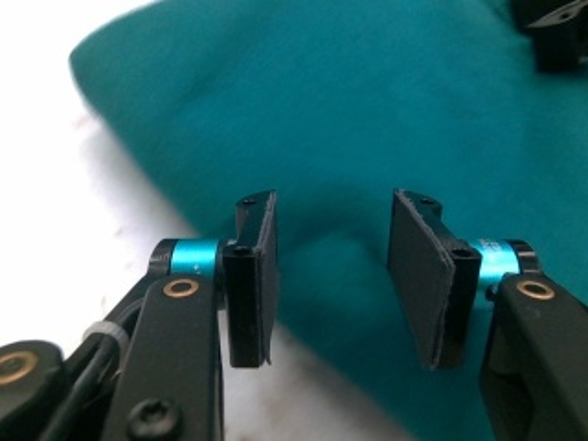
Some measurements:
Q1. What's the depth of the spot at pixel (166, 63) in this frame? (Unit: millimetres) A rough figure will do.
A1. 125 mm.

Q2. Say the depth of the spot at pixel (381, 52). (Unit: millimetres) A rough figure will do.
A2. 164 mm.

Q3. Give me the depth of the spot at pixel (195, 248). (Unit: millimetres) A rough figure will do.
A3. 87 mm.

